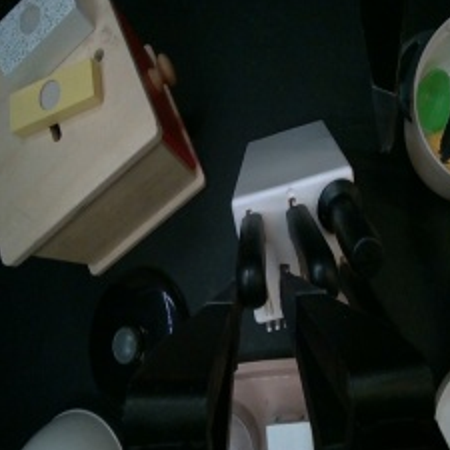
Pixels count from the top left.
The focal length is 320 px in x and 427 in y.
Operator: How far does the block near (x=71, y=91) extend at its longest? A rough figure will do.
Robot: About 69 mm
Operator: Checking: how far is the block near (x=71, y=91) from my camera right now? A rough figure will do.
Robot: About 208 mm
